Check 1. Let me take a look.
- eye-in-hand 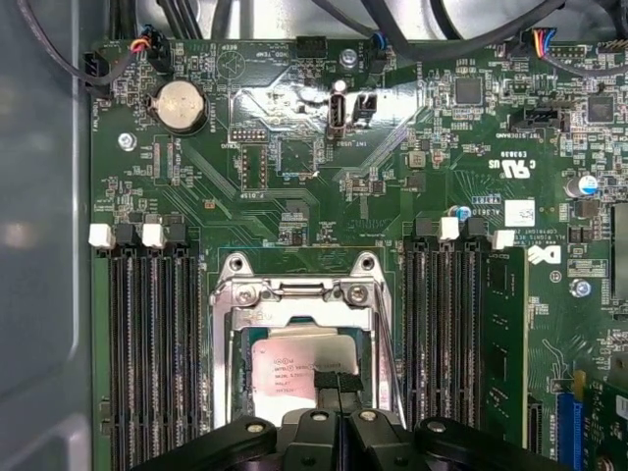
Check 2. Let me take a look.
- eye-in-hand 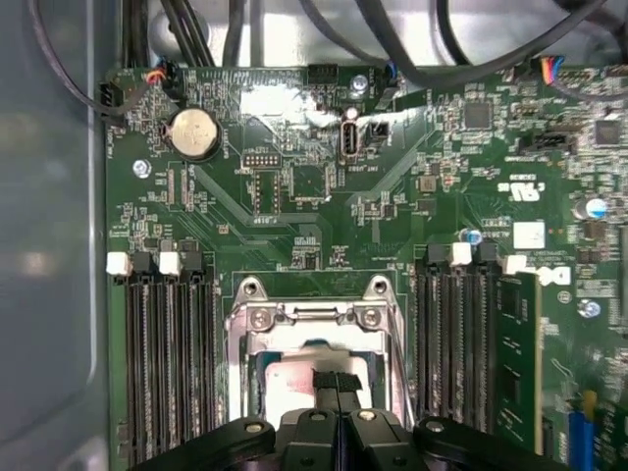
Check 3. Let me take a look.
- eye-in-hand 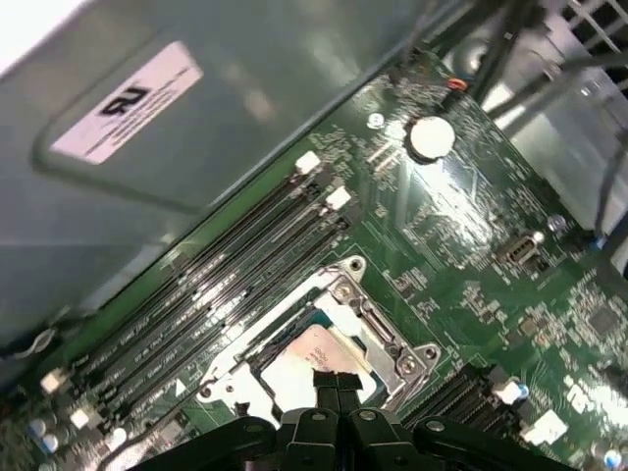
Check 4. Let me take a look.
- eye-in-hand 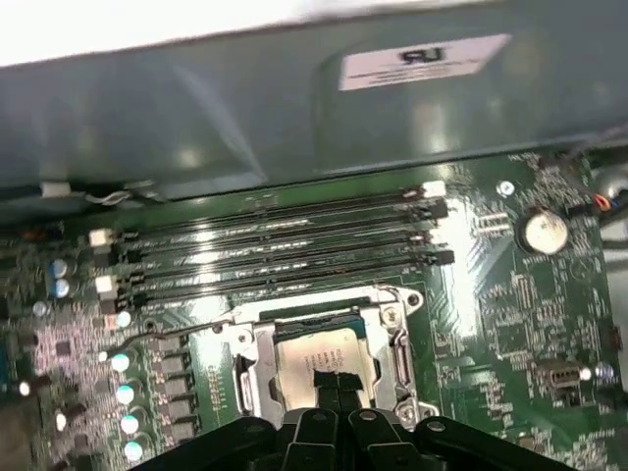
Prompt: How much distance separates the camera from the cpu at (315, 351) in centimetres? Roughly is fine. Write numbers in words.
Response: eighteen centimetres

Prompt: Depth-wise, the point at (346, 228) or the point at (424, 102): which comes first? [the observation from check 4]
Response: the point at (424, 102)

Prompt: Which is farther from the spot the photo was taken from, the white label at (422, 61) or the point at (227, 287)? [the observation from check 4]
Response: the point at (227, 287)

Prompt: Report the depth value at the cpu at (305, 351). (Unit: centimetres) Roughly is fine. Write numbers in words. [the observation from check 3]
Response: eighteen centimetres

